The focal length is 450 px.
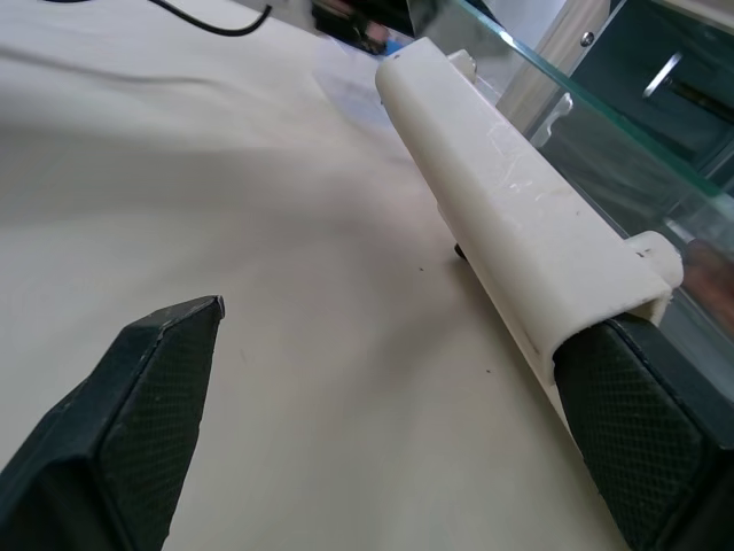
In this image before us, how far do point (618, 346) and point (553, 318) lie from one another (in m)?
0.016

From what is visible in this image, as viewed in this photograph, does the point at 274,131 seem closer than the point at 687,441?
No

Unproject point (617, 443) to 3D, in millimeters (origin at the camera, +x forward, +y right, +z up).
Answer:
(69, 40, -26)

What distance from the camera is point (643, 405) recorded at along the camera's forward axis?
0.064 meters

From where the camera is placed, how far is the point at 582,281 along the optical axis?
85 millimetres

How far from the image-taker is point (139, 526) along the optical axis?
0.209 feet

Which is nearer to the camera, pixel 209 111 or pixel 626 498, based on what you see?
pixel 626 498

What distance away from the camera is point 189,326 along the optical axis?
0.271 feet

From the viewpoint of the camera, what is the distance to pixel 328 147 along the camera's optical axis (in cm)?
39.4

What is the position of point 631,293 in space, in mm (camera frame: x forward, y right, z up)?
(80, 48, -3)

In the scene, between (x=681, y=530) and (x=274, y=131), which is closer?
(x=681, y=530)

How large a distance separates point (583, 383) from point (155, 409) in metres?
0.070

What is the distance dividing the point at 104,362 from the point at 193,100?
0.342 metres

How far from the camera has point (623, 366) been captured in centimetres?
6.9

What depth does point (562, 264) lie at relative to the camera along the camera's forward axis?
0.090 meters

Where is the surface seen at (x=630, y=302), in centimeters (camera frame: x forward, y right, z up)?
(7.9, 4.7, -0.5)

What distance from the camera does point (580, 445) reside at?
0.079 metres

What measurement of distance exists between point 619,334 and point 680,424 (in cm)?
1.6

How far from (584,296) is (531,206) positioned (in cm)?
2.9

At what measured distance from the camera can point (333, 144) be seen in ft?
1.326
